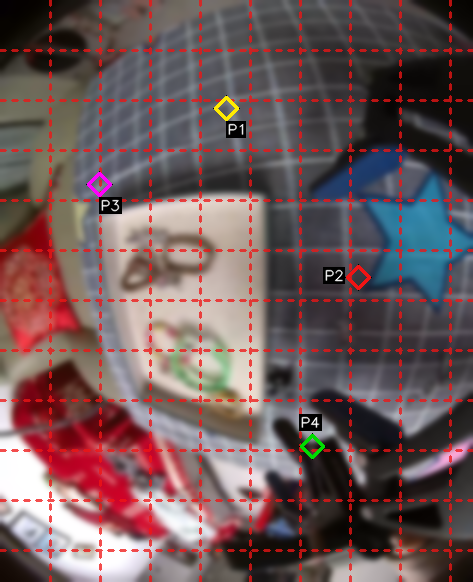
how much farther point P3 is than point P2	59 mm
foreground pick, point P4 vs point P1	Point P4
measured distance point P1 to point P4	295 mm
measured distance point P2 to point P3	348 mm
